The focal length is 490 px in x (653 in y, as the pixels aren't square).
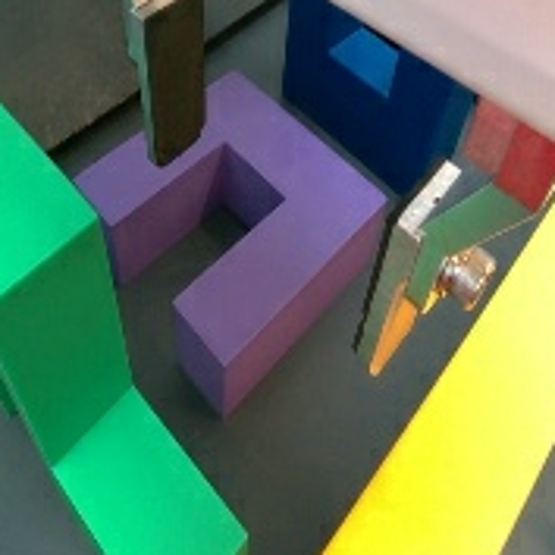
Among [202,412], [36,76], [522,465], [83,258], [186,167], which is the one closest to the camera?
[83,258]

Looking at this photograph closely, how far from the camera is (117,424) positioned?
141 millimetres

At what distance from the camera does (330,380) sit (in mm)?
211

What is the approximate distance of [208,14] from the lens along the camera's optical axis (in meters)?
0.316

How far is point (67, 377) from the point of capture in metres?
0.122

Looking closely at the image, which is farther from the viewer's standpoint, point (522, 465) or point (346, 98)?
point (346, 98)

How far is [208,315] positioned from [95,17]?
16.4 centimetres

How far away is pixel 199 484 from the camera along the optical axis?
0.443 feet

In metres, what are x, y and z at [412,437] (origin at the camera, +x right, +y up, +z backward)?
(0.043, -0.039, -0.159)

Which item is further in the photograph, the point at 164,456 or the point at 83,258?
the point at 164,456

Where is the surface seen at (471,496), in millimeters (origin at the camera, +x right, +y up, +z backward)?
(59, -50, -151)

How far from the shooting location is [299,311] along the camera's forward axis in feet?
0.672

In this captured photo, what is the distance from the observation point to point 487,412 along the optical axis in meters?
0.167

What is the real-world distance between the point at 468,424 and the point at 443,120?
0.118 meters

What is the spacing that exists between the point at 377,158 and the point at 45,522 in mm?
209

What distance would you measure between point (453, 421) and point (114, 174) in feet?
0.513

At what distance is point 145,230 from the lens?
8.60 inches

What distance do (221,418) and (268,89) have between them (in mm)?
172

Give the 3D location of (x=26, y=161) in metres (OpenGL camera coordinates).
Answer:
(-0.059, 0.021, -0.113)

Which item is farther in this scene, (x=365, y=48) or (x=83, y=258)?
(x=365, y=48)

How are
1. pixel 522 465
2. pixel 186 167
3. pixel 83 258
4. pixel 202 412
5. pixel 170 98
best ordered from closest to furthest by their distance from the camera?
pixel 83 258, pixel 170 98, pixel 522 465, pixel 202 412, pixel 186 167

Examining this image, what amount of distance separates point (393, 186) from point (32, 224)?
0.679ft

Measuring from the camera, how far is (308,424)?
19.9 centimetres
